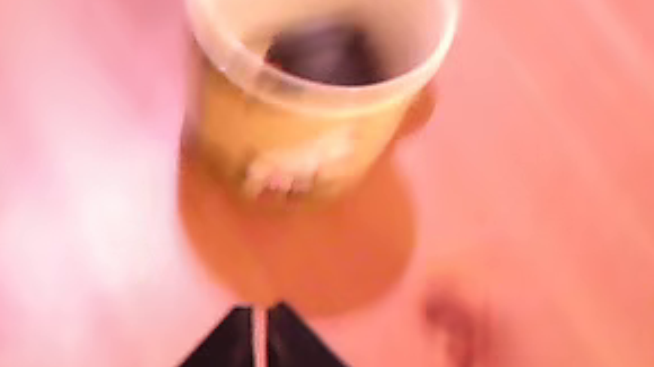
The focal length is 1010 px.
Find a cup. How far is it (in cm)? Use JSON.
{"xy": [321, 41], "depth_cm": 33.9}
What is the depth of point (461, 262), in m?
0.35
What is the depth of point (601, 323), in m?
0.34
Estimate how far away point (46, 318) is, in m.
0.32
